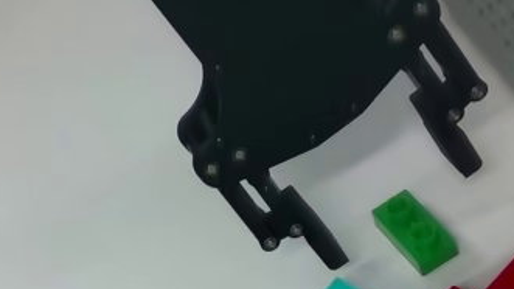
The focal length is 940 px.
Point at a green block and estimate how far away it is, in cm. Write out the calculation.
Position in the image: (407, 224)
Endpoints: (387, 201), (444, 263)
Apparent span = sqrt((444 - 387)**2 + (263 - 201)**2) = 84 px
Physical span ~ 3.2 cm
Depth = focal length * physical span / apparent span = 940 * 3.2 / 84 = 35.8 cm
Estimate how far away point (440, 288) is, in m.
0.342
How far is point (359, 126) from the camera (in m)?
0.401
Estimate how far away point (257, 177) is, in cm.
32.7
